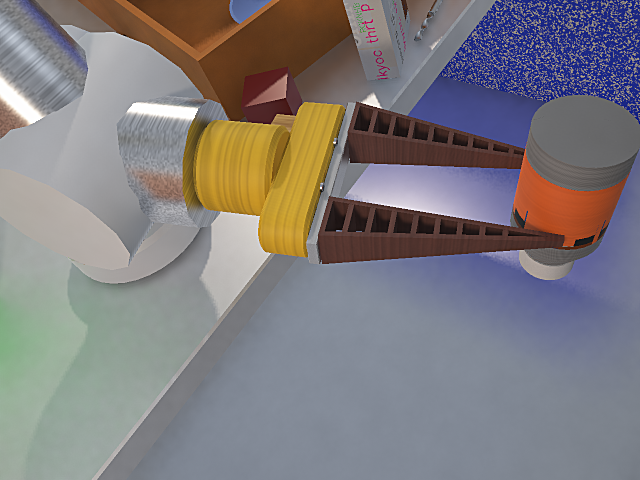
A string stretched from the bottle at x=573, y=178 to the block at x=270, y=96 would measure 30.6 cm.
The distance from pixel x=16, y=193 to pixel x=439, y=146 is 22.8 cm.
In the comparison between the block at x=270, y=96 and the bottle at x=573, y=178, the closer to the camera is the bottle.
The z-distance from the camera to pixel x=619, y=207 is 119.2 cm.
The distance between the lens and pixel x=16, y=193 is 34.5 cm.
The camera sees pixel x=62, y=253 at a depth of 40.1 cm.
Of pixel x=565, y=190 and pixel x=439, y=146, the shallower in depth is pixel x=565, y=190.
The distance from the camera to pixel x=346, y=227 is 32.0 cm.
